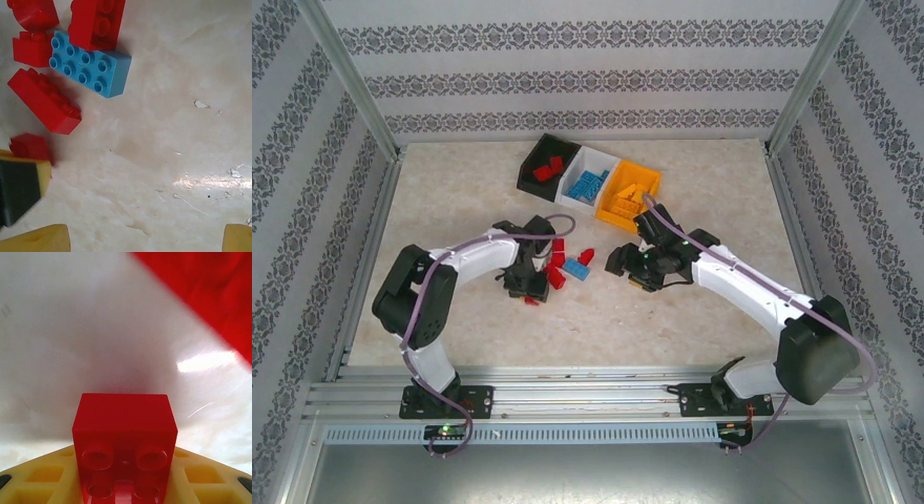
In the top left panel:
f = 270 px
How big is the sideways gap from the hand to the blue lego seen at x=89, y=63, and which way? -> Left 4.1 cm
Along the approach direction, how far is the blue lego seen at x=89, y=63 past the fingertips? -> 13.4 cm
